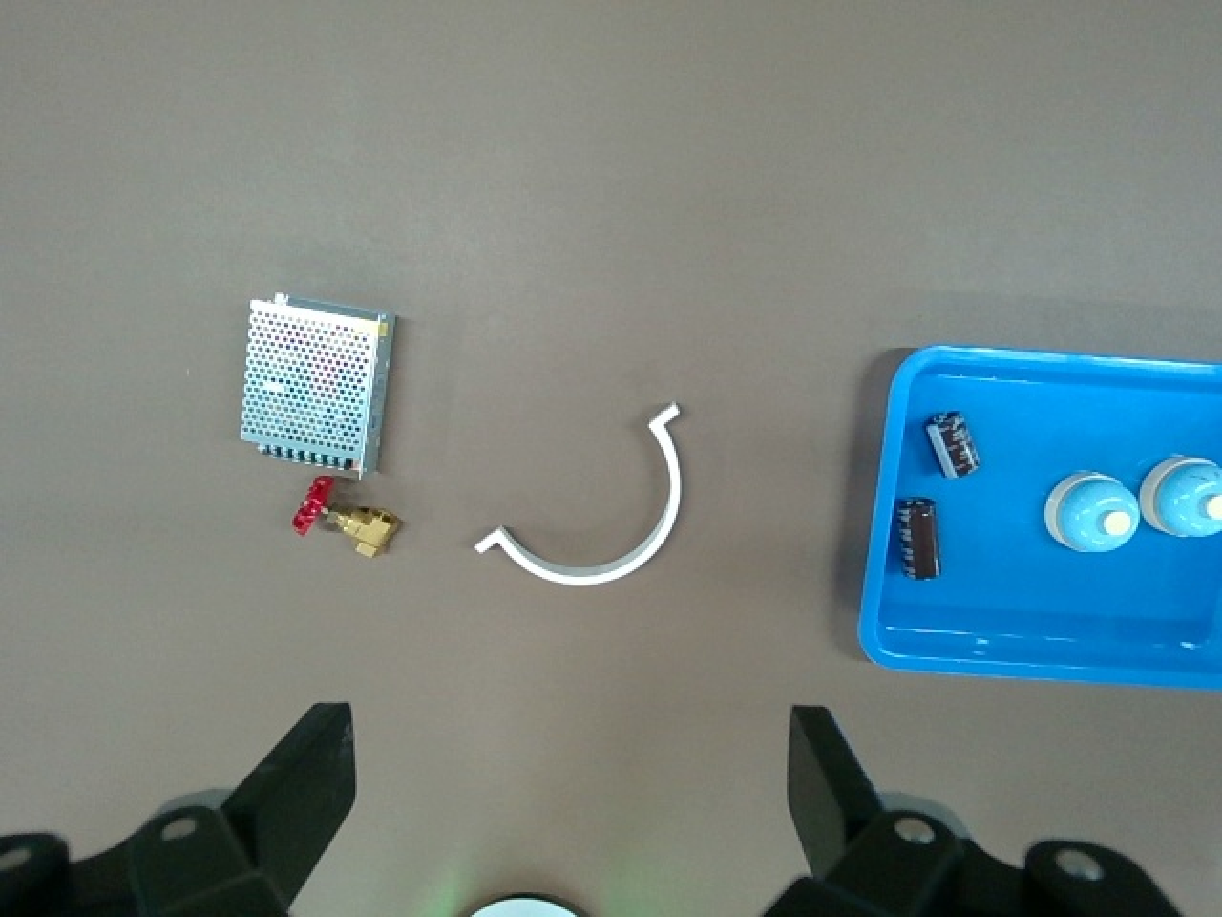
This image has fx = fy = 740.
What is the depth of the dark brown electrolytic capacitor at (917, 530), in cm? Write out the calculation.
Physical size ≈ 6.4 cm
Opposite edges: (914, 499), (922, 577)
Size in pixels = sqrt((922 - 914)^2 + (577 - 499)^2) = 78 px
Distance = focal length * physical size / size in pixels = 740 * 6.4 / 78 = 60.7 cm
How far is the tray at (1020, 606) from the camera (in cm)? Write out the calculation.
Physical size ≈ 26.2 cm
Opposite edges: (1039, 676), (1059, 354)
Size in pixels = sqrt((1059 - 1039)^2 + (676 - 354)^2) = 323 px
Distance = focal length * physical size / size in pixels = 740 * 26.2 / 323 = 60.0 cm
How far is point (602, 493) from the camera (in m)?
0.613
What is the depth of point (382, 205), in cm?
57.4
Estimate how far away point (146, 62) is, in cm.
55.9
